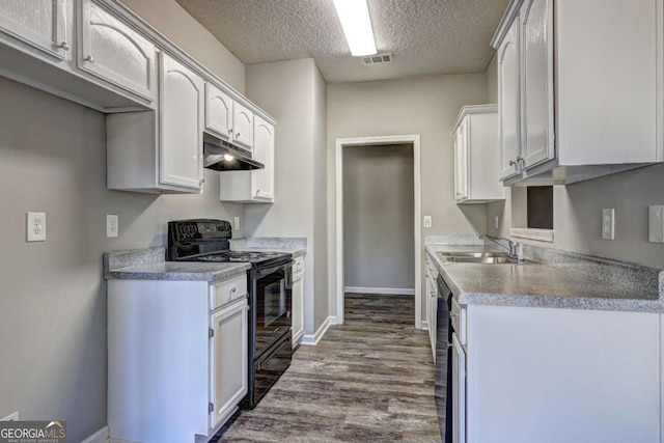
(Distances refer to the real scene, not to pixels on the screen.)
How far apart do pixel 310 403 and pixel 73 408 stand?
4.24 feet

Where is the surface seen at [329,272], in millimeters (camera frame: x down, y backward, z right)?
(574, -4109, -29)

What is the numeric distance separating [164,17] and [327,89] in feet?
6.72

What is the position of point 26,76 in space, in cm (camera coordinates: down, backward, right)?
(-57, -144, -121)

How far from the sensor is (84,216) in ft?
5.85

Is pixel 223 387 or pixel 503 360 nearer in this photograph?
pixel 503 360

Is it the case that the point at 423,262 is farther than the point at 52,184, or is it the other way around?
the point at 423,262

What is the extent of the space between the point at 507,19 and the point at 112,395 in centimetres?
277

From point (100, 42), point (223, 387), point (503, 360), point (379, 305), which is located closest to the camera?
point (503, 360)

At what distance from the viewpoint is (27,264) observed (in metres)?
1.51

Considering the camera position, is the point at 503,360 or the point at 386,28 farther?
the point at 386,28

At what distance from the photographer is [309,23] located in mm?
2885

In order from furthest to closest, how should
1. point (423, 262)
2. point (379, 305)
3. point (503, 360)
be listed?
point (379, 305) → point (423, 262) → point (503, 360)

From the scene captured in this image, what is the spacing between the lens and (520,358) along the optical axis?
1.25 metres

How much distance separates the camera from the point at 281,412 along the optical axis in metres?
2.24

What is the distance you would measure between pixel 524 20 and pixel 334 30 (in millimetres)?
1787

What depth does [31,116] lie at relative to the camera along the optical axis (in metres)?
1.54

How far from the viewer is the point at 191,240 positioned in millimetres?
2549

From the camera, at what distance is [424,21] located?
9.40 ft

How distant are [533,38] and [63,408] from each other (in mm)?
2615

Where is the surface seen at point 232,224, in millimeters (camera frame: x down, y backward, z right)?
(29, -3383, -921)

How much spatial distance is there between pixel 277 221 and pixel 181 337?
1845 millimetres

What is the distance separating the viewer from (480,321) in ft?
4.18
